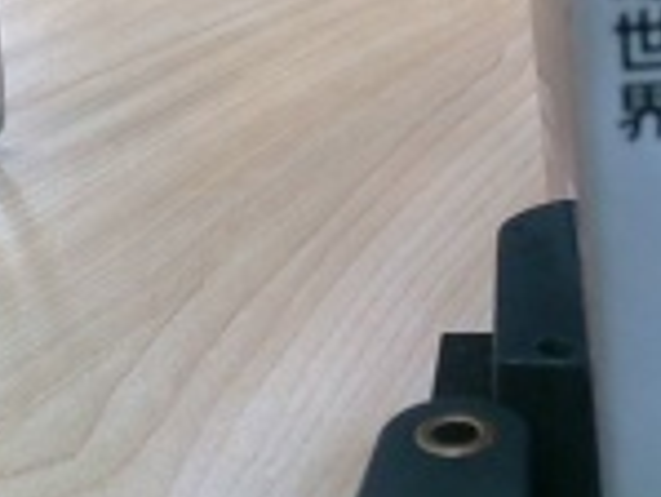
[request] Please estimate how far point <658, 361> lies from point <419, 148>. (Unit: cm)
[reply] 26.9 cm.
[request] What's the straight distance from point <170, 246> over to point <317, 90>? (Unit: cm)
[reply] 8.8 cm.
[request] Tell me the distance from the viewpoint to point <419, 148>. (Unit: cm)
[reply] 32.4 cm.
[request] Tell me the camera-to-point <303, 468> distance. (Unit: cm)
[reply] 23.4 cm.
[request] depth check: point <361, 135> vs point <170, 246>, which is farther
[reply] Point <361, 135>.
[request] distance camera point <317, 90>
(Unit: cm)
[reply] 33.8 cm.
